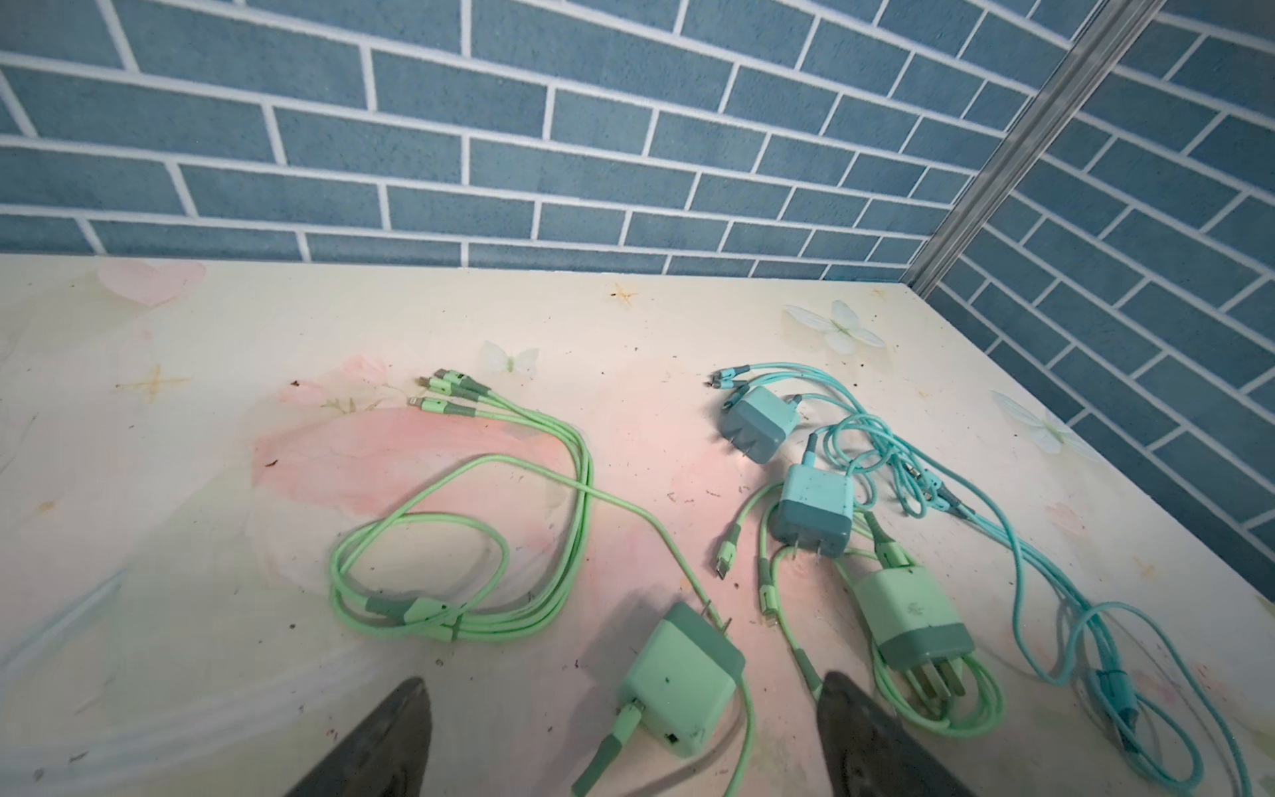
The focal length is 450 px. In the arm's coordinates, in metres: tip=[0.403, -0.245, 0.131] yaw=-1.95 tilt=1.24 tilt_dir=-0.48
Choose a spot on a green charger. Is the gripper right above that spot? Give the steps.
Green charger: pixel (679, 680)
Spot straight below the gripper: (534, 789)
Gap right in the picture ≈ 0.054 m
Gap up in the picture ≈ 0.034 m
Picture right, in the arm's axes = (cos(yaw), sin(yaw)) = (cos(-1.95), sin(-1.95)) = (-0.370, -0.929)
Picture up, in the arm's axes = (-sin(yaw), cos(yaw)) = (0.929, -0.370)
Move = gap right × picture right + gap up × picture up = 0.054 × (-0.370, -0.929) + 0.034 × (0.929, -0.370) = (0.012, -0.063) m
Target = tip + move = (0.403, -0.245) + (0.012, -0.063) = (0.415, -0.308) m
Length of the move = √(0.012² + (-0.063)²) = 0.064 m
Lined up (within 0.02 m)? 0.064 ≥ 0.02, so no
